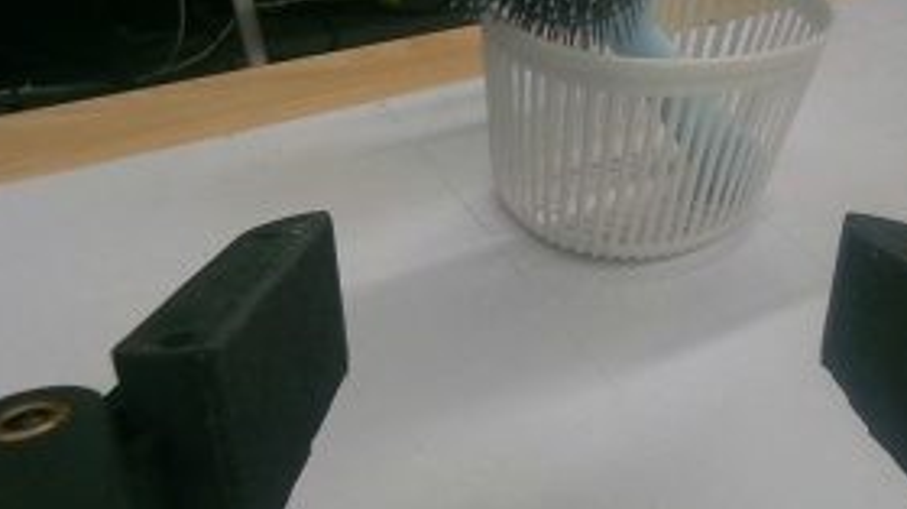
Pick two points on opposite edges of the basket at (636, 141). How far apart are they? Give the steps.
Real span ~ 14.9 cm
Edge pixels: (498, 180), (835, 14)
Span in pixels = sqrt((835 - 498)**2 + (180 - 14)**2) = 376 px
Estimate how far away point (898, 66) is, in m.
0.453
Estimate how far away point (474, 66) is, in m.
0.450
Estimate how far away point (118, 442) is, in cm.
6.8
